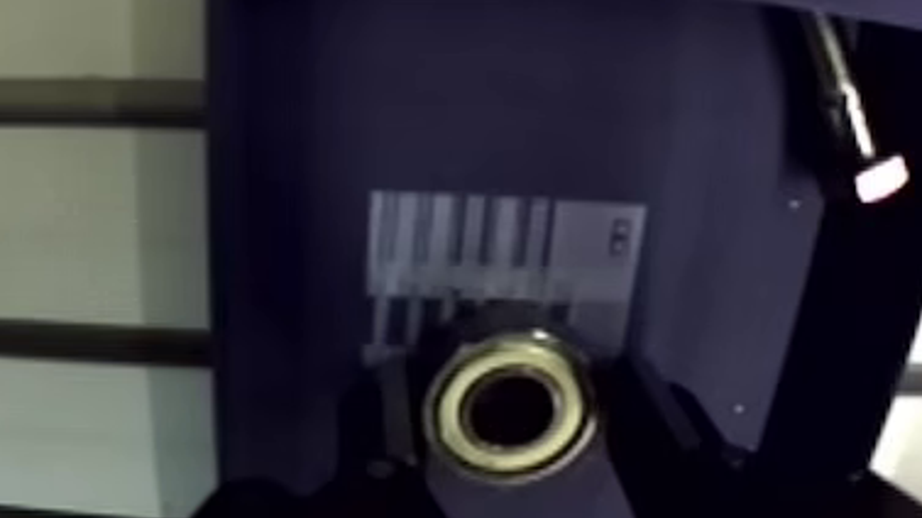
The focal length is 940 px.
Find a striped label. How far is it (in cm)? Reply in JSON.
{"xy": [468, 250], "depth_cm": 16.8}
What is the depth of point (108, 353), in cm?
18.9
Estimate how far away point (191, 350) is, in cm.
19.0
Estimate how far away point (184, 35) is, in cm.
15.6
